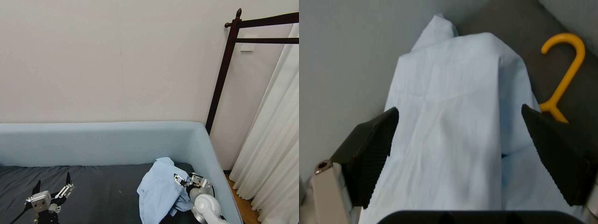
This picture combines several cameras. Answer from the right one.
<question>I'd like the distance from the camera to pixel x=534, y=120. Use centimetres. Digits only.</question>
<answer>10.9</answer>
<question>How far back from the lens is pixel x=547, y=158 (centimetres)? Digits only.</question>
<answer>9.8</answer>
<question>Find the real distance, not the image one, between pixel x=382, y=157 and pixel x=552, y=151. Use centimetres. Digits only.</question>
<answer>11.0</answer>
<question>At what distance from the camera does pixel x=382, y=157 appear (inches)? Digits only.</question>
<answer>4.0</answer>
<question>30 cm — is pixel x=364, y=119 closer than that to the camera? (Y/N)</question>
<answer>N</answer>
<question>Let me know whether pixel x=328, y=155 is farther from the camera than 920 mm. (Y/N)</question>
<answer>N</answer>
